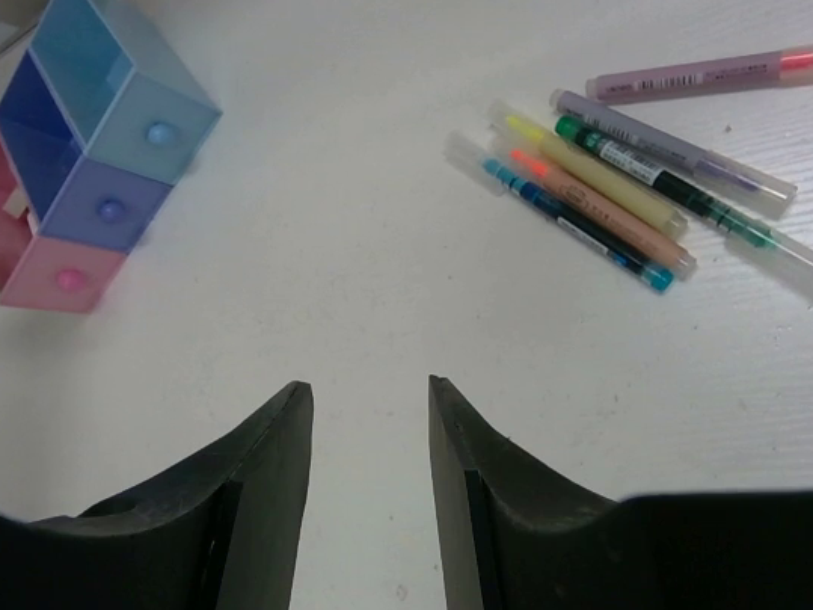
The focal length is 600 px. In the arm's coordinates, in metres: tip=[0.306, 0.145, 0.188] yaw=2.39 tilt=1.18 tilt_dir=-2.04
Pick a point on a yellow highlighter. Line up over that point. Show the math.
Yellow highlighter: at (513, 123)
Where the gripper would land: (578, 416)
Error right in the picture ≈ -0.017 m
Error up in the picture ≈ 0.152 m
Picture right, in the arm's axes = (cos(yaw), sin(yaw)) = (cos(2.39), sin(2.39)) = (-0.731, 0.683)
Picture up, in the arm's axes = (-sin(yaw), cos(yaw)) = (-0.683, -0.731)
Move = error right · picture right + error up · picture up = -0.017 · (-0.731, 0.683) + 0.152 · (-0.683, -0.731) = (-0.091, -0.123) m
Goal = tip + move = (0.306, 0.145) + (-0.091, -0.123) = (0.215, 0.022) m
Distance to move = √((-0.091)² + (-0.123)²) = 0.153 m
Already lined up (within 0.02 m)? 0.153 ≥ 0.02, so no
